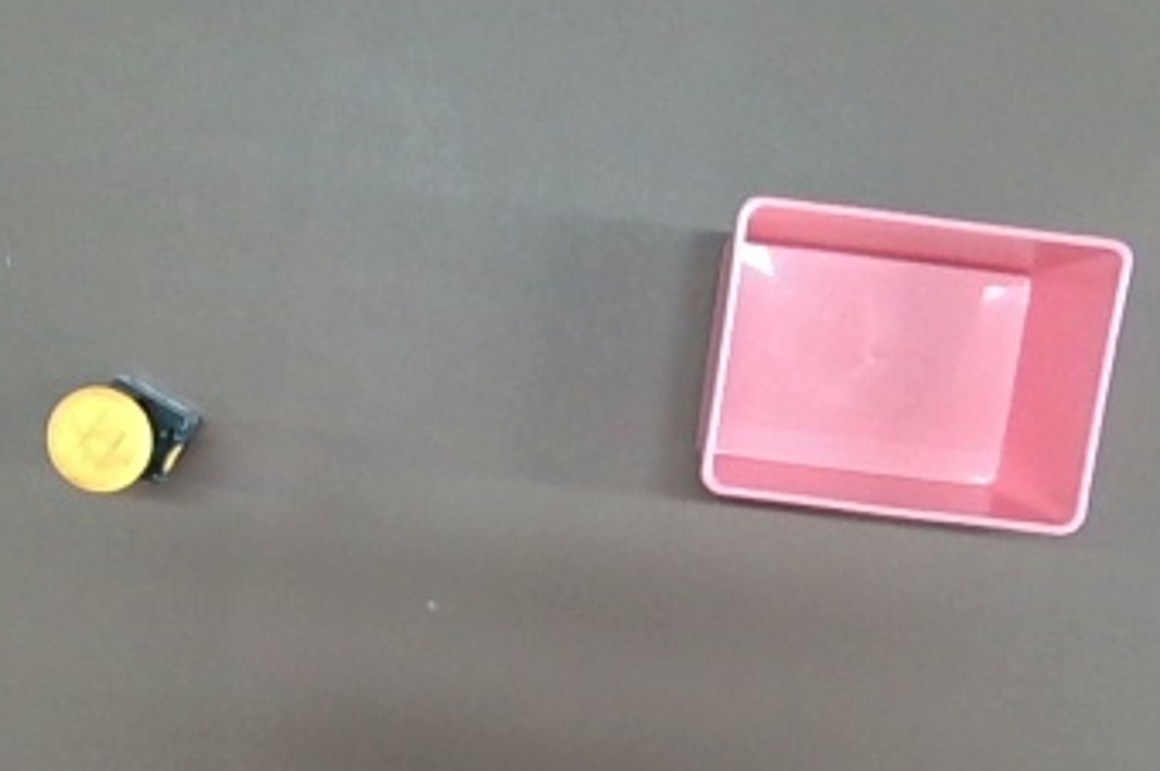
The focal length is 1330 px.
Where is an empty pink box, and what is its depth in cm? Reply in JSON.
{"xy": [909, 370], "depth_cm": 55.0}
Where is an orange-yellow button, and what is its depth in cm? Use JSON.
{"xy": [107, 434], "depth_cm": 48.5}
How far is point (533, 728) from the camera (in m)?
0.578
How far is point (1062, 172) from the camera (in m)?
0.537
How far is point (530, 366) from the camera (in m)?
0.554
